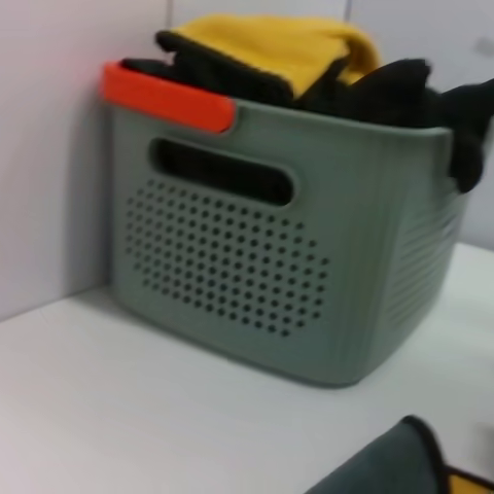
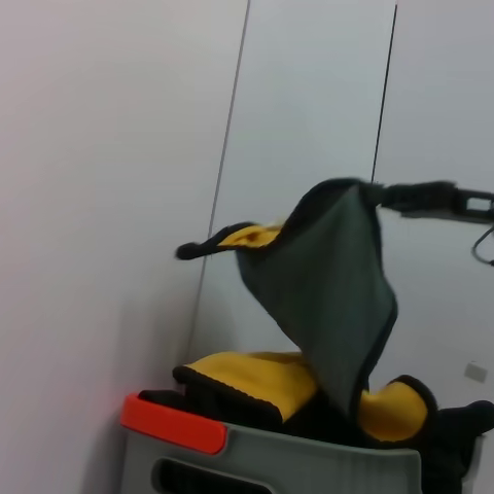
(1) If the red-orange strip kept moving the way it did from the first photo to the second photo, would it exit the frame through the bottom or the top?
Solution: the bottom
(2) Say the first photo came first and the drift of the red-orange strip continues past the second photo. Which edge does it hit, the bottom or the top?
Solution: the bottom
